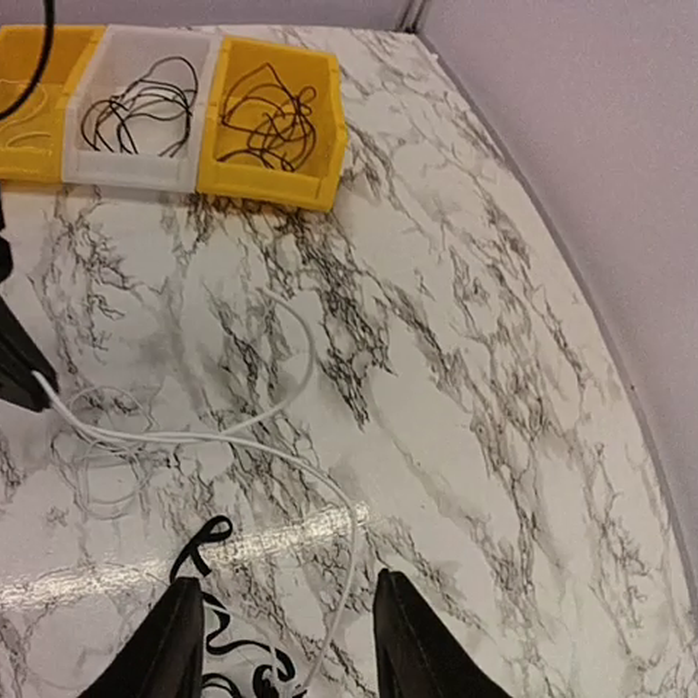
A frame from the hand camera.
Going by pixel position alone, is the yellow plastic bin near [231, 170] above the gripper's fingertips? yes
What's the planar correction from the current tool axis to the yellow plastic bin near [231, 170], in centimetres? 4.5 centimetres left; 4.2 centimetres up
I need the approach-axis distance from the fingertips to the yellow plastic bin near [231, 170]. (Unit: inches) 14.4 inches
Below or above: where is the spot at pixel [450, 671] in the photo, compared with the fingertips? below
